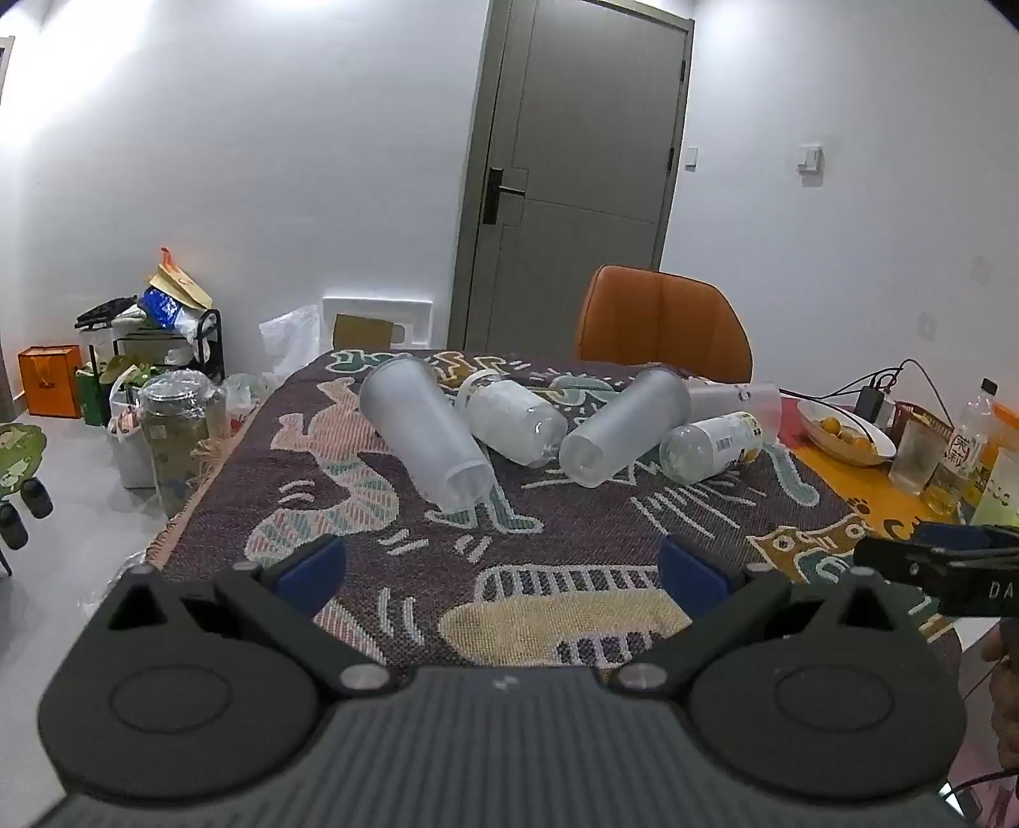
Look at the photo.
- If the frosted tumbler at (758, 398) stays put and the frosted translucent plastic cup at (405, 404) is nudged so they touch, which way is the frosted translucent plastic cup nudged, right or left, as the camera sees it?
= right
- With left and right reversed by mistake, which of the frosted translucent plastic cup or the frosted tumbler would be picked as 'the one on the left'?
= the frosted tumbler
